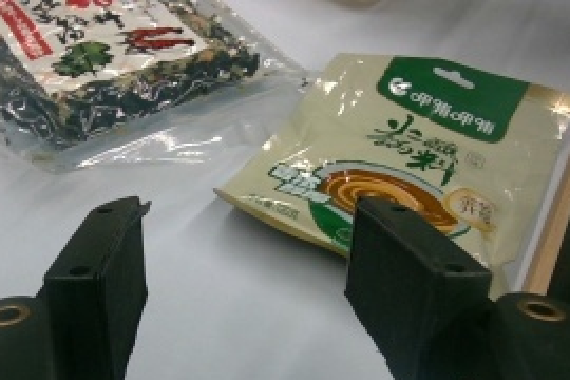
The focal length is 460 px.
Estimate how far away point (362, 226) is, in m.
0.10
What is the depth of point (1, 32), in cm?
25.3
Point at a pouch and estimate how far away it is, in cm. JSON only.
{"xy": [406, 148], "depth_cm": 22.6}
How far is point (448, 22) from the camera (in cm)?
32.7
